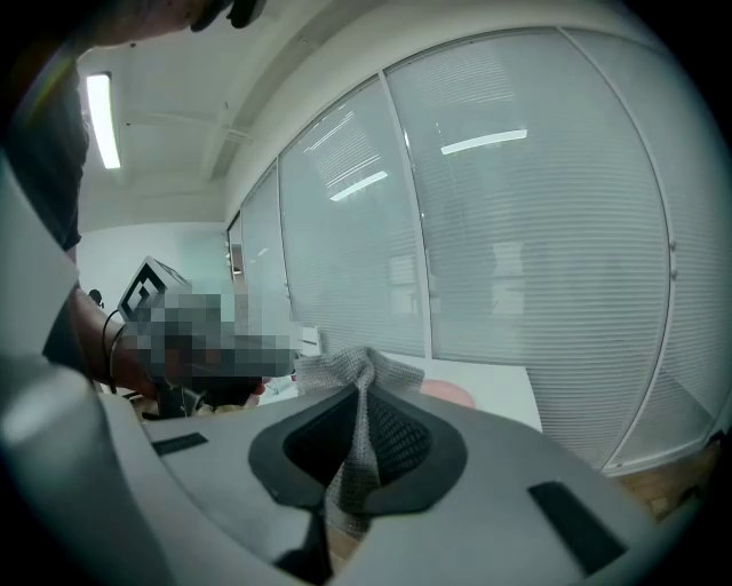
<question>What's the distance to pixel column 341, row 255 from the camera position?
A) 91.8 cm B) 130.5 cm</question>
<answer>A</answer>
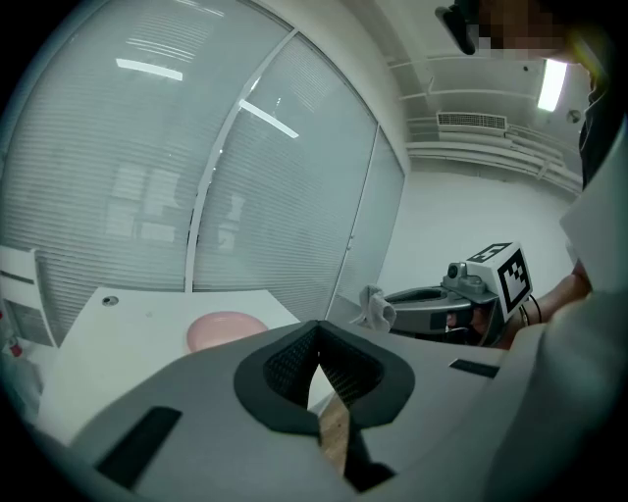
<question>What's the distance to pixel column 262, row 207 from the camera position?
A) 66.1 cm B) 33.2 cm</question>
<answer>A</answer>
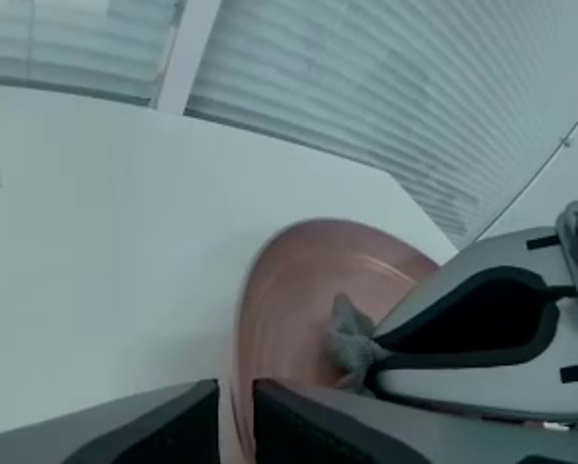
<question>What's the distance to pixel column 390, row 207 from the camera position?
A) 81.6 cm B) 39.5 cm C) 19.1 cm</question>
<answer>B</answer>
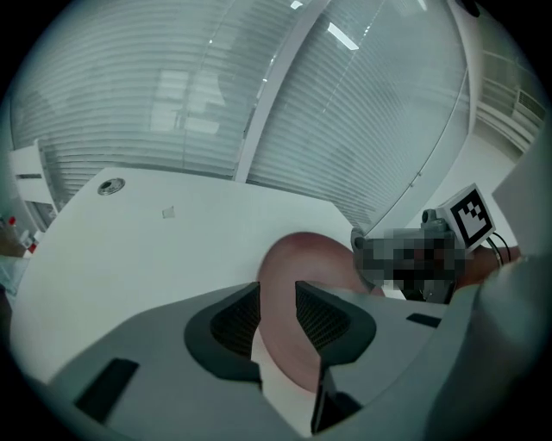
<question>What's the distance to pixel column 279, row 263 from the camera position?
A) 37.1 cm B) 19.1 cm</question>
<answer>B</answer>
